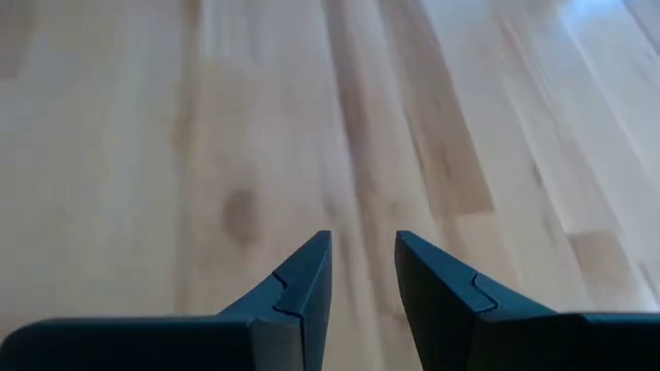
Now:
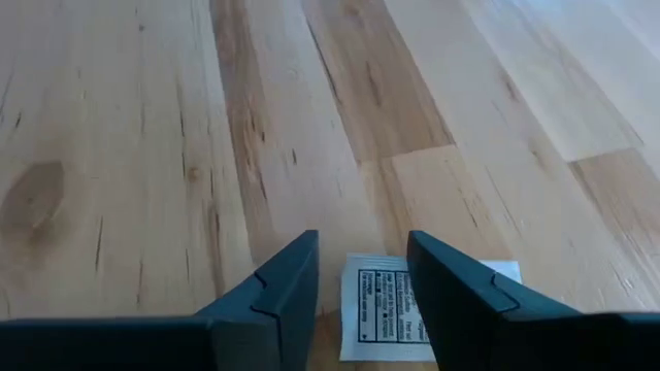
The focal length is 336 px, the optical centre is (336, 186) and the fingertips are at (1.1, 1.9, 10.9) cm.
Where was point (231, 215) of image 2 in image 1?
[356, 244]
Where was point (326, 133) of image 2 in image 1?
[414, 188]
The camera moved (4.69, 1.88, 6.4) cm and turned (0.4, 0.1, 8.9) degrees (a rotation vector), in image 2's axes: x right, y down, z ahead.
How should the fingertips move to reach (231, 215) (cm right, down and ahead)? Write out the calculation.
Match in image 1: (356, 244)
Lens distortion: small
Without the rotation = (356, 244) rotated by (-0.4, -0.1, -8.9) degrees = (364, 243)
Disparity in x = 364 − 231 = 133 px
Pixels from centre = 364 − 336 = 28 px
Depth = (focal length × move right − pixels from centre × move ahead) / disparity = (336 × 4.69 − 28 × 6.4) / 133 = (1575.84 − 179.2) / 133 = 1396.64 / 133 = 10.5 cm
Right of the camera = (x − centre x) × depth / focal length = (231 − 336) × 10.5 / 336 = -3.3 cm
Down from the camera = (y − centre y) × depth / focal length = (215 − 186) × 10.5 / 336 = 0.9 cm
From the fingertips = (right, down, depth) − fingertips = (-3.3, 0.9, 10.5) − (1.1, 1.9, 10.9) = (-4.4, -1.0, -0.4) cm
Between the fingers? maybe
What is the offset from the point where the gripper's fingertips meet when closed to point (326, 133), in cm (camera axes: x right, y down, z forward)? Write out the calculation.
Match in image 1: (414, 188)
Lens distortion: small
Without the rotation = (414, 188) rotated by (-0.4, -0.1, -8.9) degrees = (413, 178)
Disparity in x = 413 − 326 = 87 px
Pixels from centre = 413 − 336 = 77 px
Depth = (focal length × move right − pixels from centre × move ahead) / disparity = (336 × 4.69 − 77 × 6.4) / 87 = (1575.84 − 492.8) / 87 = 1083.04 / 87 = 12.4 cm
Right of the camera = (x − centre x) × depth / focal length = (326 − 336) × 12.4 / 336 = -0.4 cm
Down from the camera = (y − centre y) × depth / focal length = (133 − 186) × 12.4 / 336 = -2.0 cm
From the fingertips = (right, down, depth) − fingertips = (-0.4, -2.0, 12.4) − (1.1, 1.9, 10.9) = (-1.5, -3.9, 1.5) cm
Between the fingers? no
